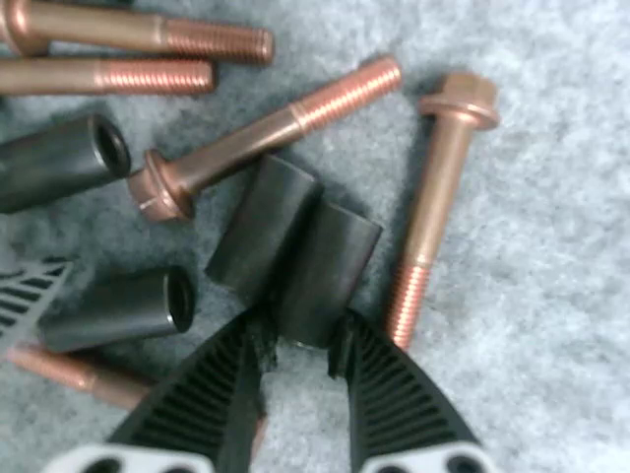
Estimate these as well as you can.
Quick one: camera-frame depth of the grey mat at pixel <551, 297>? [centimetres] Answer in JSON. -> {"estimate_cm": 12.8}
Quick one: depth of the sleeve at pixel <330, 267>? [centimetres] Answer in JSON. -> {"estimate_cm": 11.4}
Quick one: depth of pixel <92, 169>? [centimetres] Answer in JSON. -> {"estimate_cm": 11.3}
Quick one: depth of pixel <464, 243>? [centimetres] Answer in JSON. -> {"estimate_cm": 12.9}
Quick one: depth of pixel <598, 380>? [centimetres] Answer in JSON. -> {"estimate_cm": 12.9}
